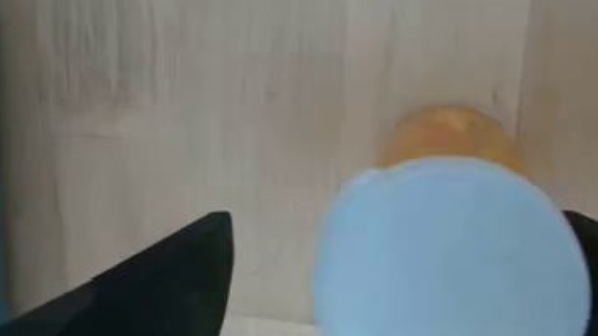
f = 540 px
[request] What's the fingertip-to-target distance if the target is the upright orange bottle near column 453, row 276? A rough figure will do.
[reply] 25 millimetres.
